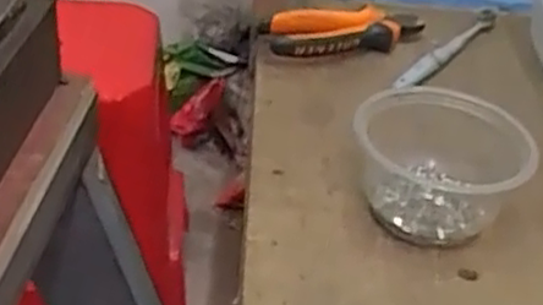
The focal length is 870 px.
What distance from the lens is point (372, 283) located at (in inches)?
20.60

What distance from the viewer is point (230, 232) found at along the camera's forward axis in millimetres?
1584

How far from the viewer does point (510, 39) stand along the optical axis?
774mm

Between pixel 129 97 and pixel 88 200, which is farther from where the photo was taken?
pixel 129 97

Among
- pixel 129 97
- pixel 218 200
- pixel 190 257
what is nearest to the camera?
pixel 129 97

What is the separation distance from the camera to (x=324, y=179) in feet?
1.95

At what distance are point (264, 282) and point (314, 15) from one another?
11.68 inches

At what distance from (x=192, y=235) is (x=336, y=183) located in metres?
0.94

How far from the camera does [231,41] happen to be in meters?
1.74

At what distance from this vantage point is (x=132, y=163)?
4.060 feet

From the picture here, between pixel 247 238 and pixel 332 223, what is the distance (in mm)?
60

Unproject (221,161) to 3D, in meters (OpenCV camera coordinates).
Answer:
(-0.097, 0.017, 1.714)

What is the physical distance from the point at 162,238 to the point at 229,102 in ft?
1.45

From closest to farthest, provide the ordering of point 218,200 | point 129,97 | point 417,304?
point 417,304
point 129,97
point 218,200

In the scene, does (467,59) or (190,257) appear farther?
(190,257)

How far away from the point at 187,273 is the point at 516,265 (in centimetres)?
96.2

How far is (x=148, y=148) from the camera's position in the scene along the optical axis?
1.26 meters

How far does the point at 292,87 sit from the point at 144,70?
1.721 feet

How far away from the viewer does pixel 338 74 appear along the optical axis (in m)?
0.70

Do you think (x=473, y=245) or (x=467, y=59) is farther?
(x=467, y=59)

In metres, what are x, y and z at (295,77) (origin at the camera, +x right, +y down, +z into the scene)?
(0.020, -0.061, 0.704)

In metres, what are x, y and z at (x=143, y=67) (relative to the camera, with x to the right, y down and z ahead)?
(-0.171, -0.114, 1.179)

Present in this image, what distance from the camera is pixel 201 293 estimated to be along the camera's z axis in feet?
4.72
